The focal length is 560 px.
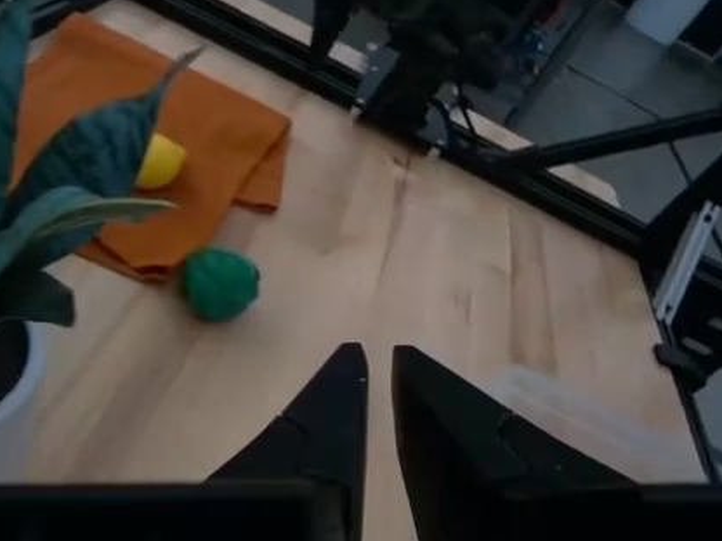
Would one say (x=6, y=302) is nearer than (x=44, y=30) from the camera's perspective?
Yes

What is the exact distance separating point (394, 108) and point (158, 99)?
51.8 cm

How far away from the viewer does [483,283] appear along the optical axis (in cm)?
56.1

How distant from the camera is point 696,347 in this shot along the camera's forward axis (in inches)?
31.16

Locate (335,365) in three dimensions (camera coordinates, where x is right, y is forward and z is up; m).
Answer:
(-0.004, 0.096, -0.016)

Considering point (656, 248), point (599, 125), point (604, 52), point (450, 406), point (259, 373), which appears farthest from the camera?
point (604, 52)

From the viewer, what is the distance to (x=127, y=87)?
0.51 meters

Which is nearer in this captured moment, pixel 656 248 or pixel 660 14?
pixel 656 248

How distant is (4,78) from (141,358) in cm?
21.4

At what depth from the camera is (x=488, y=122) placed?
828 mm

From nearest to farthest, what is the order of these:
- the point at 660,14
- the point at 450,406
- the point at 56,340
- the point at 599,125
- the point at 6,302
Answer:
the point at 450,406
the point at 6,302
the point at 56,340
the point at 599,125
the point at 660,14

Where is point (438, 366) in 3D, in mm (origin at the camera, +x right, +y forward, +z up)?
(12, 92, -16)

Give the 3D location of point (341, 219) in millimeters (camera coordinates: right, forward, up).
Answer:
(-20, 533, 48)

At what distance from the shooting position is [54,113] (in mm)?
448

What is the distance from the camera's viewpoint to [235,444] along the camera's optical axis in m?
0.33

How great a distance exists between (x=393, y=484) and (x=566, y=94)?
3624 mm

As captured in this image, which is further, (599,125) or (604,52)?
(604,52)

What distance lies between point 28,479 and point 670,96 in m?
5.28

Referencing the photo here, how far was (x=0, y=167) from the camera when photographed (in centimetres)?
17.4

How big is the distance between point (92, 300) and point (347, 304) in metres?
0.19

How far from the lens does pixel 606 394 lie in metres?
0.53

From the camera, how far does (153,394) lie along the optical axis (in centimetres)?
33.2

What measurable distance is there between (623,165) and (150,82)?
3239mm
